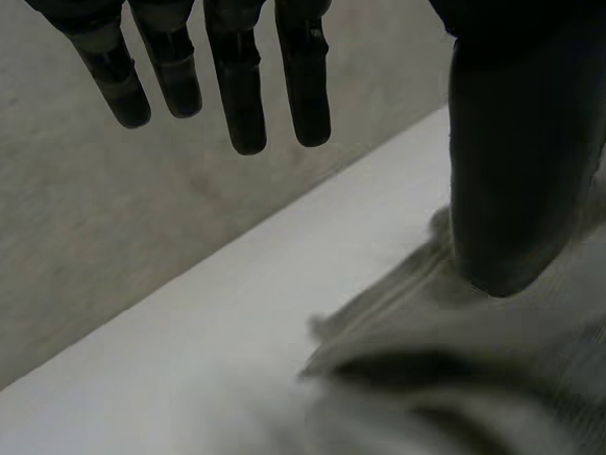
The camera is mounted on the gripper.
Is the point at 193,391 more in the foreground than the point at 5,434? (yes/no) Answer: yes
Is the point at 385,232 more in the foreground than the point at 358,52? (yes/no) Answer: yes
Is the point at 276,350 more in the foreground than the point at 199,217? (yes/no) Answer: yes
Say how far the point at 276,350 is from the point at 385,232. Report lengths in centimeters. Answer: 18.7
